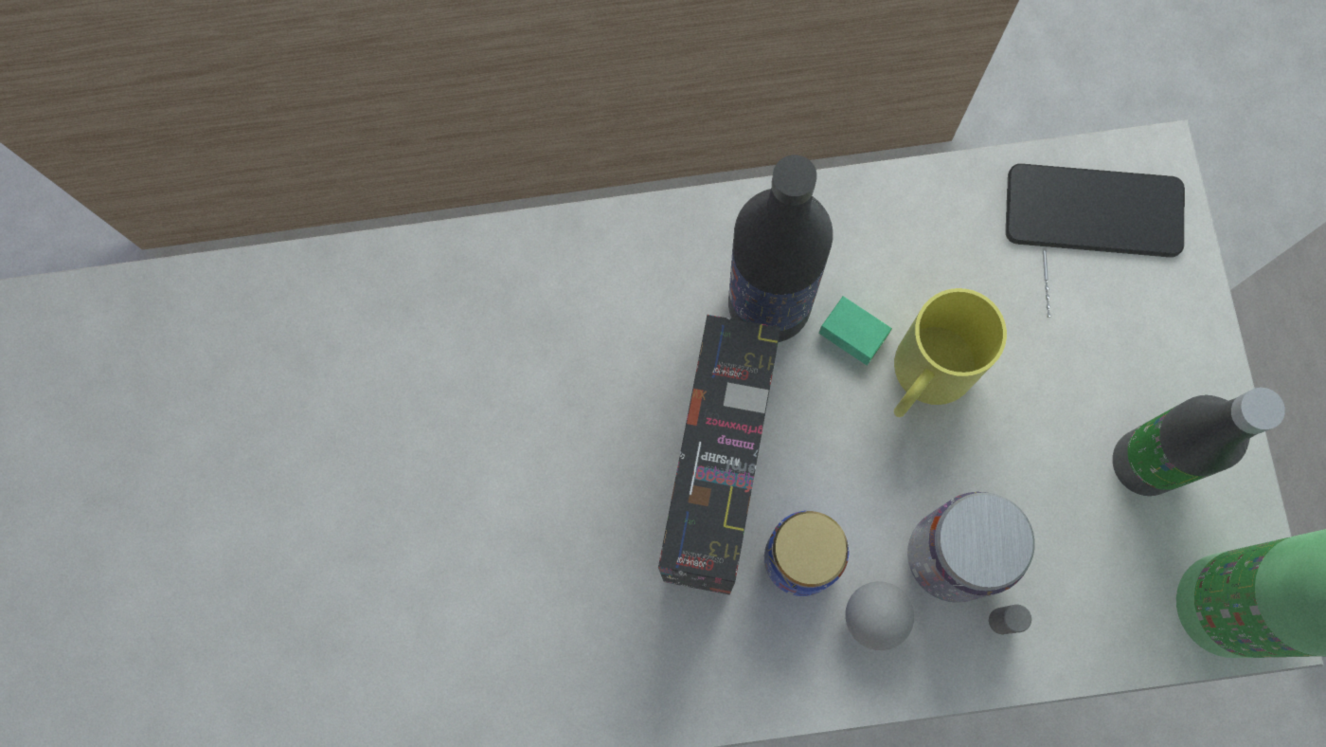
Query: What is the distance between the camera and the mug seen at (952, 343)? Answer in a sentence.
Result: It's roughly 1118 millimetres from the lens.
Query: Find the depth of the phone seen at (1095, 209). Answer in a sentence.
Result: I'd say 1139 millimetres.
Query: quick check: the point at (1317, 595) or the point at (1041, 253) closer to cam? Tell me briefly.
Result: The point at (1317, 595), I think.
